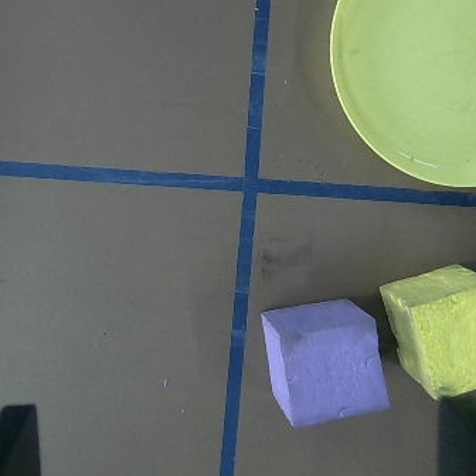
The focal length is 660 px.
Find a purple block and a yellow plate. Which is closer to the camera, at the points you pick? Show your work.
Purple block: at (320, 344), depth ≈ 39.7 cm
Yellow plate: at (466, 43), depth ≈ 44.8 cm
Compare the depths: 39.7 < 44.8
Closer to the camera: purple block
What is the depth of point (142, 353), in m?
0.452
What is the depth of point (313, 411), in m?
0.398
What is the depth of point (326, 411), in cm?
39.8
